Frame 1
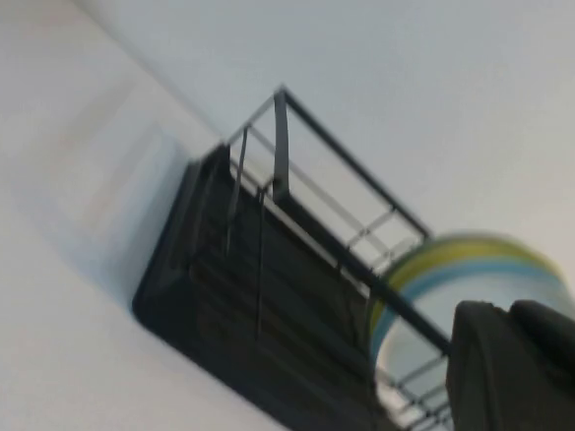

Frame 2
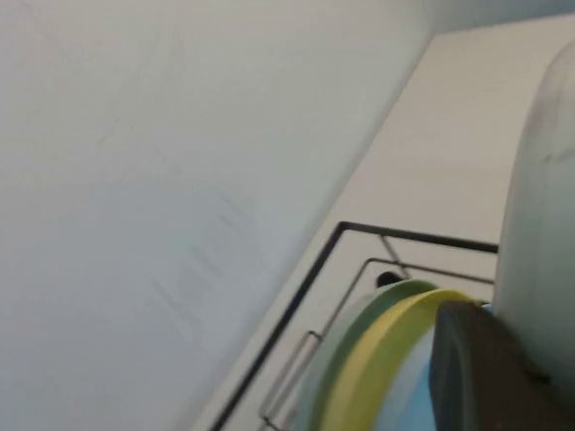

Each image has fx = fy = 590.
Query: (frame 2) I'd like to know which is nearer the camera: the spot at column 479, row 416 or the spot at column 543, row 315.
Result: spot at column 479, row 416
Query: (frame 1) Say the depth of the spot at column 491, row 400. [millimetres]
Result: 78
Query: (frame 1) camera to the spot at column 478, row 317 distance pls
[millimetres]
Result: 105
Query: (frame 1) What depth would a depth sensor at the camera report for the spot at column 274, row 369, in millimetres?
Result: 402
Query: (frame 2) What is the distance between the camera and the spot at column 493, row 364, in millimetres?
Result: 88
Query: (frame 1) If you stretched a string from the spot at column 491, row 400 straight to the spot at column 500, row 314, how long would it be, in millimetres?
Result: 33
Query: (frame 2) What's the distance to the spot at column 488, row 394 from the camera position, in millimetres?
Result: 79
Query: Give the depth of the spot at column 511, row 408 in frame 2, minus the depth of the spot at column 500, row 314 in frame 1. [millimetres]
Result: -32
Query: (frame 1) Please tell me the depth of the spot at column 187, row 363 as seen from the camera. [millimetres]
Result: 382
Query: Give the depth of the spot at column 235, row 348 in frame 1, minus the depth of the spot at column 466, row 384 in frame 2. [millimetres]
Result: 306
